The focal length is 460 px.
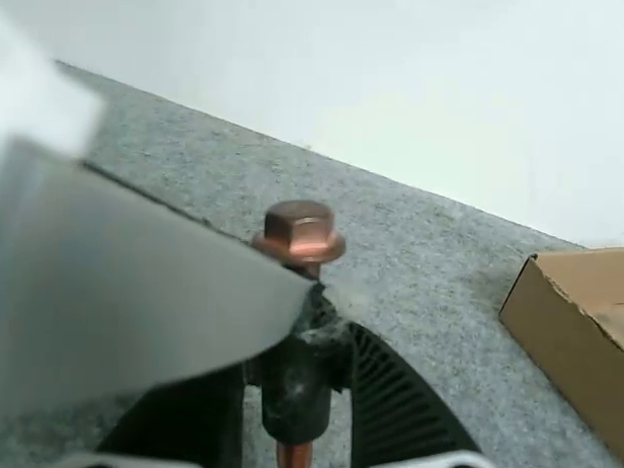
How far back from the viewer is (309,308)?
0.352 ft

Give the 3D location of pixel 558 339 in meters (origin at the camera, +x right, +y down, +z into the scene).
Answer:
(0.131, 0.056, 0.240)

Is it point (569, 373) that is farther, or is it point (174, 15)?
point (174, 15)

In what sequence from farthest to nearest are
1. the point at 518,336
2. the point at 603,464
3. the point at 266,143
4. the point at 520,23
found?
the point at 266,143 > the point at 520,23 > the point at 518,336 > the point at 603,464

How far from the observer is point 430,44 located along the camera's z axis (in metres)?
0.366

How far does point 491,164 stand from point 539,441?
24.2cm

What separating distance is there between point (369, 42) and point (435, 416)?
0.357 metres

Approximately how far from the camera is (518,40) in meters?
0.342

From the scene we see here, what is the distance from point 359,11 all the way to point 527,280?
0.835 ft

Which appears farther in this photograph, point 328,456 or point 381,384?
point 328,456

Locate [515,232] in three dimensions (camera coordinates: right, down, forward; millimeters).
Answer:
(171, -1, 381)

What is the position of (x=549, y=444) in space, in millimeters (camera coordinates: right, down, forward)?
(111, 98, 210)

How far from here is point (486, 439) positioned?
206 millimetres

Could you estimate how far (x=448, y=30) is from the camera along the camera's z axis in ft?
1.172

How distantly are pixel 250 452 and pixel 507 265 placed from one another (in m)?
0.239

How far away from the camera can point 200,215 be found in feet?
1.037

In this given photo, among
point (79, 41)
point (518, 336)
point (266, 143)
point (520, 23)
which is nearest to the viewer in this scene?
point (518, 336)

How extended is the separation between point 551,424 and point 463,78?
0.265 m

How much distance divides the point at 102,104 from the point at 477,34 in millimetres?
346

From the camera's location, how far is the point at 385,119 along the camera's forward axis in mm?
405

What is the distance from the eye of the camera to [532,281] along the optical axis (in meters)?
0.254

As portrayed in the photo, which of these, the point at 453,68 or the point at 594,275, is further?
the point at 453,68

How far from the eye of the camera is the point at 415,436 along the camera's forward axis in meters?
0.083
